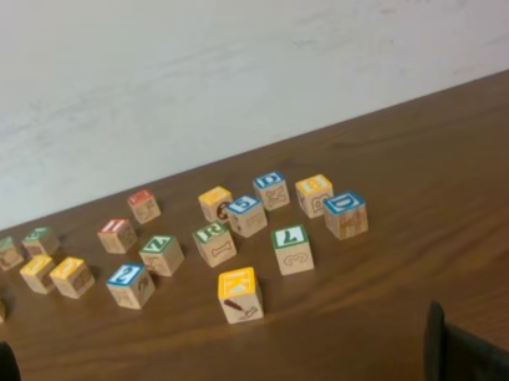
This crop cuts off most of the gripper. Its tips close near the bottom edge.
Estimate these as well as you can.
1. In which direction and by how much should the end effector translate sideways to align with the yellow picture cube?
22 millimeters to the right.
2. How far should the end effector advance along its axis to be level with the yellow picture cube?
196 millimeters.
